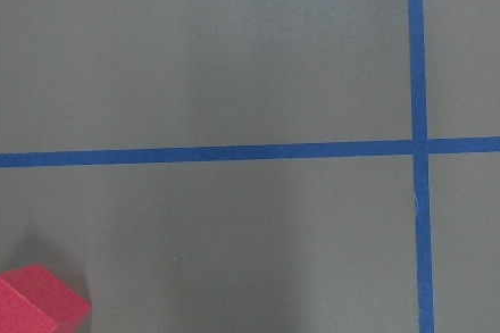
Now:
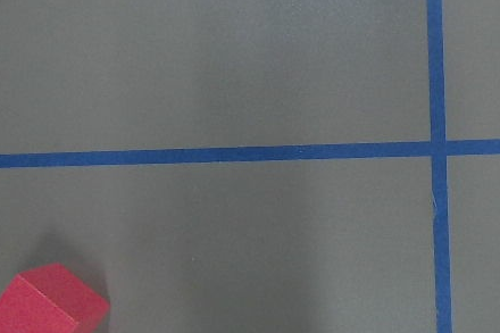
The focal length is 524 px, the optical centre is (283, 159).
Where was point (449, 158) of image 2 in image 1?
[431, 156]
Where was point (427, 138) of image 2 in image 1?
[409, 136]
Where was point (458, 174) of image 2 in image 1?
[440, 172]
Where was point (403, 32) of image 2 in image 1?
[385, 31]
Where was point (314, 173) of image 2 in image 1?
[296, 172]
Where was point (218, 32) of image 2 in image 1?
[200, 31]
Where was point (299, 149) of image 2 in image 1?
[281, 148]
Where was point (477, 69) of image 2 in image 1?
[458, 68]
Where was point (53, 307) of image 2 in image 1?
[33, 308]
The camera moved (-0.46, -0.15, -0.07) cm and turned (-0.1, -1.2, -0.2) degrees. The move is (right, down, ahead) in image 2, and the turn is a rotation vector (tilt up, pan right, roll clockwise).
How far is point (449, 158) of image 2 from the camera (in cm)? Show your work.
Same point in image 1: (431, 156)
Lens distortion: small
Corrected for the turn = (431, 156) rotated by (0.1, 1.2, 0.2) degrees = (443, 156)
Shift in x = 443 − 449 = -6 px, too small to triangulate
Depth ≈ 35.7 cm
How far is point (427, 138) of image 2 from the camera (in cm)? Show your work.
Same point in image 1: (409, 136)
Lens distortion: small
Corrected for the turn = (409, 136) rotated by (0.1, 1.2, 0.2) degrees = (421, 135)
Shift in x = 421 − 427 = -6 px, too small to triangulate
Depth ≈ 35.9 cm
